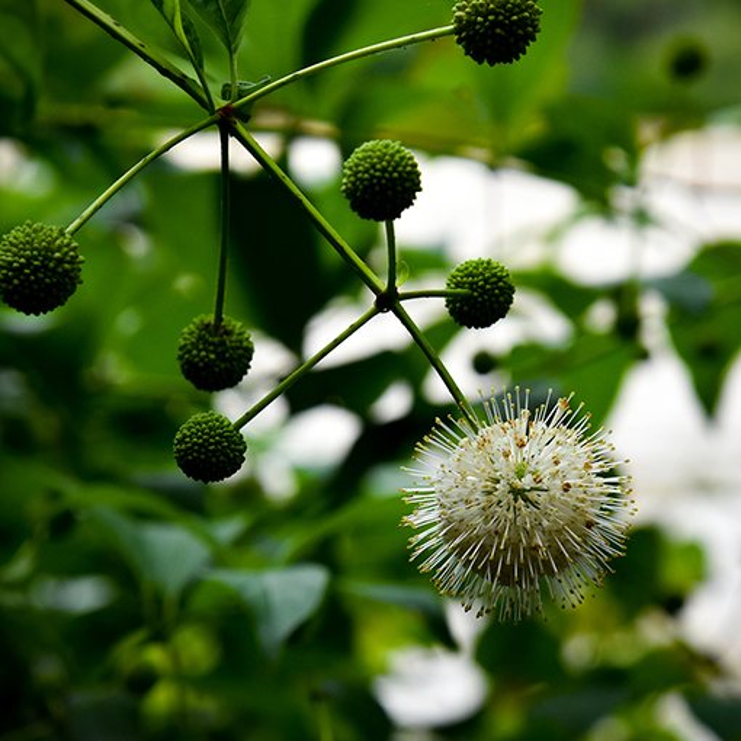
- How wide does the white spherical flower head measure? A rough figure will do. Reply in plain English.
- The white spherical flower head is roughly 4 cm across.
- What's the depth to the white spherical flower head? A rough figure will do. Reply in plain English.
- The distance from the camera to the white spherical flower head is 22 cm.
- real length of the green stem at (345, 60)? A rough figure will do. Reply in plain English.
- Lengthwise, the green stem at (345, 60) comes in at around 3 cm.
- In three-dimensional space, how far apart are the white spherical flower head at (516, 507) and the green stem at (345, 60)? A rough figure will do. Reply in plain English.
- A straight line from the white spherical flower head at (516, 507) to the green stem at (345, 60) would be 8 cm long.
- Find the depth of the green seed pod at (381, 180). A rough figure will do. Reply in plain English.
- The green seed pod at (381, 180) appears at a camera distance of 19 cm.
